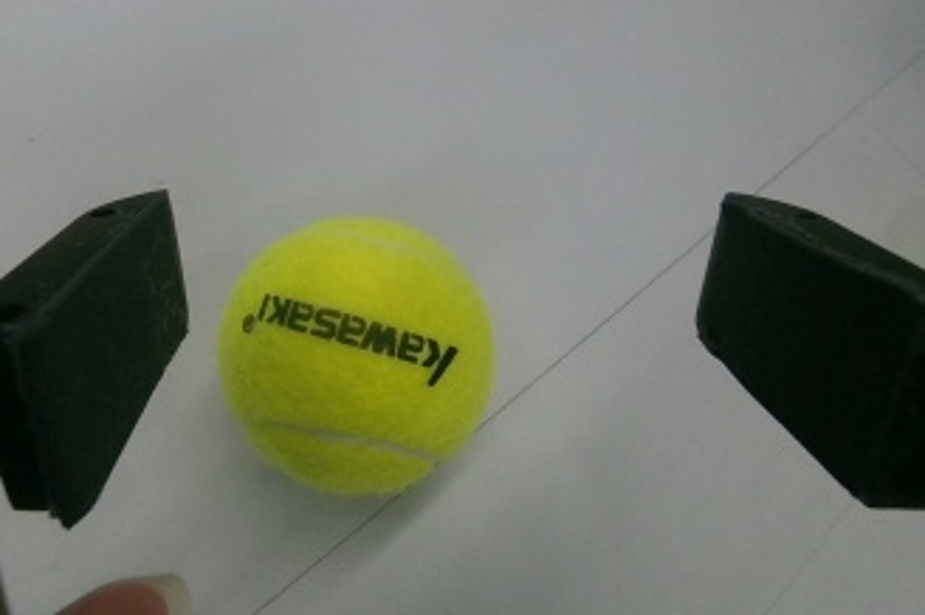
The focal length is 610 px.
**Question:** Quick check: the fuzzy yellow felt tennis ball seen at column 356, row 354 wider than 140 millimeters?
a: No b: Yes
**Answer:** a

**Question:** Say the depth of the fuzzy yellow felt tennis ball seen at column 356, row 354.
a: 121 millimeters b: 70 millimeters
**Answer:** a

